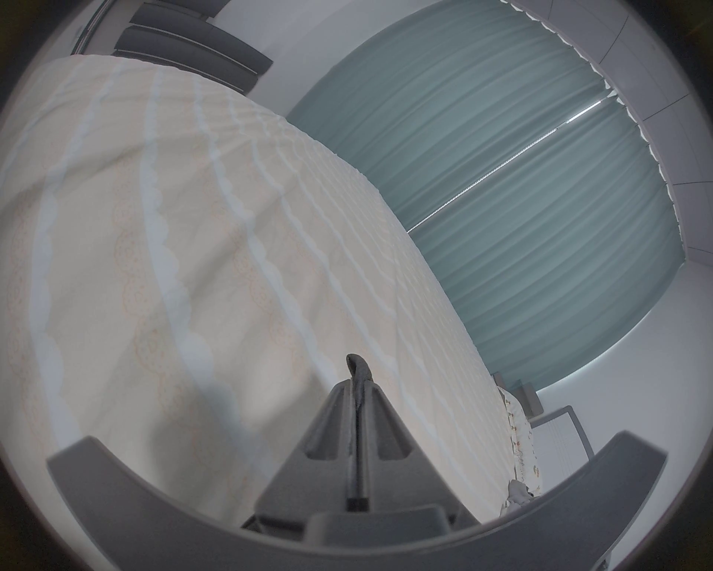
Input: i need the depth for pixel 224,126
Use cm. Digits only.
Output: 19.1
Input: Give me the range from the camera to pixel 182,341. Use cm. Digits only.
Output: 7.6
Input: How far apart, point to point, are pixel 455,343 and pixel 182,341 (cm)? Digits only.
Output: 64.2
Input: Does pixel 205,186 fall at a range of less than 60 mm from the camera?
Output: No
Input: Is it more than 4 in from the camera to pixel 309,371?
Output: Yes
